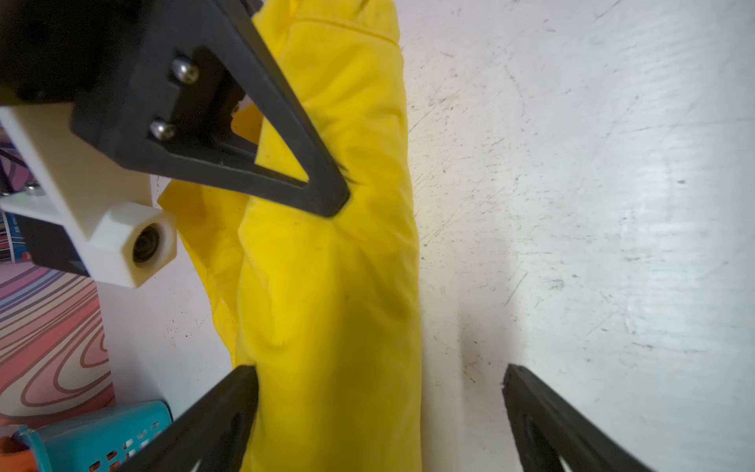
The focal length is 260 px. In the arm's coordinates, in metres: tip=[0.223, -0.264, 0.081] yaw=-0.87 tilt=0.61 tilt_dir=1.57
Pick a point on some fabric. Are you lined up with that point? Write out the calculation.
Fabric: pixel (310, 282)
Going straight down, the gripper lands at: (437, 309)
Error right in the image ≈ -0.024 m
Error up in the image ≈ 0.032 m
Image right, in the arm's axes = (cos(yaw), sin(yaw)) = (cos(-0.87), sin(-0.87)) = (0.645, -0.764)
Image up, in the arm's axes = (-sin(yaw), cos(yaw)) = (0.764, 0.645)
Move = error right × image right + error up × image up = -0.024 × (0.645, -0.764) + 0.032 × (0.764, 0.645) = (0.009, 0.039) m
Goal = tip + move = (0.223, -0.264) + (0.009, 0.039) = (0.232, -0.225) m
Length of the move = √(0.009² + 0.039²) = 0.040 m
Lined up (within 0.02 m)? 0.040 ≥ 0.02, so no
